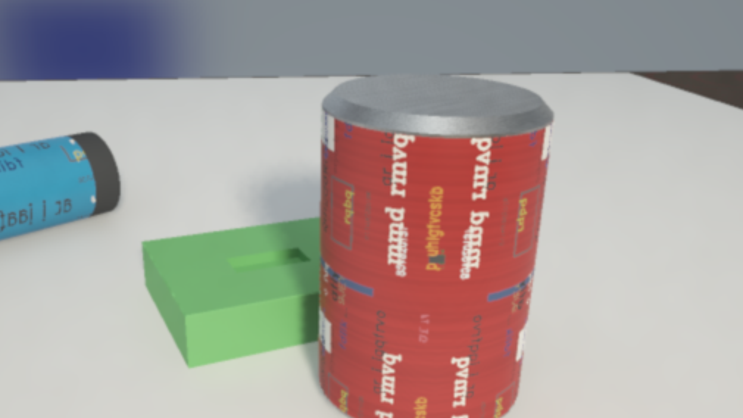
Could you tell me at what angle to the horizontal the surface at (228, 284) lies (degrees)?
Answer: 0
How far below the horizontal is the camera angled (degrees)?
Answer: 20
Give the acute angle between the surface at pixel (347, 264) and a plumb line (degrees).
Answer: 0
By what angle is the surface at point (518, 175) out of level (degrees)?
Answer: 90
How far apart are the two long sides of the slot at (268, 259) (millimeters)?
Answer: 16
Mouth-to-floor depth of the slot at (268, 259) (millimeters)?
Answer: 5
